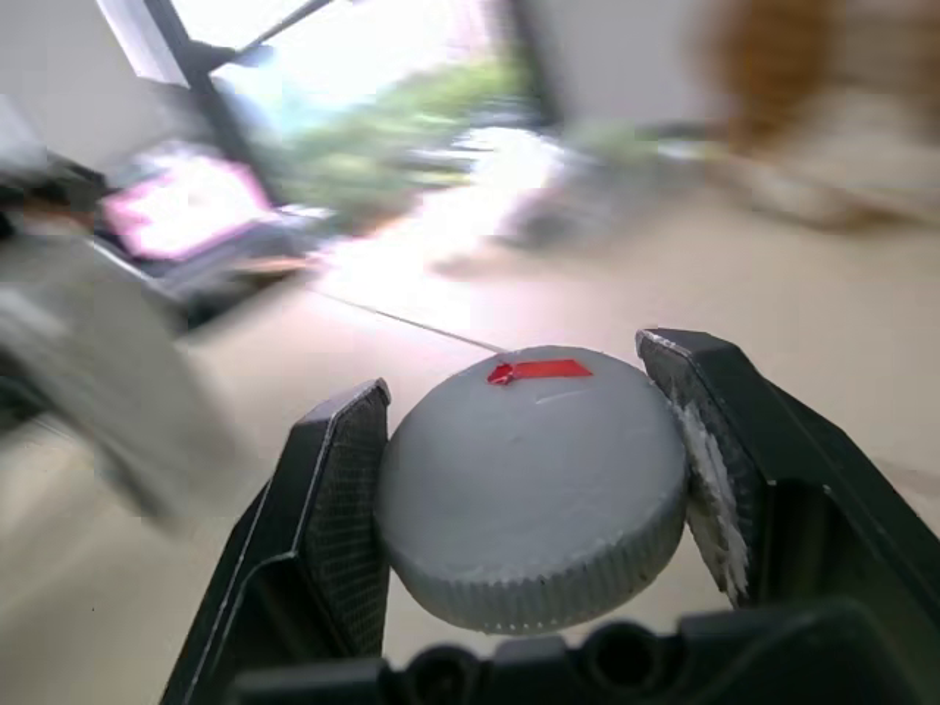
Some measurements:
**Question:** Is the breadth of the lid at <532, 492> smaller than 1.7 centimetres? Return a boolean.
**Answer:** false

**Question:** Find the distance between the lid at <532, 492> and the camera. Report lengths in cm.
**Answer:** 7.6 centimetres

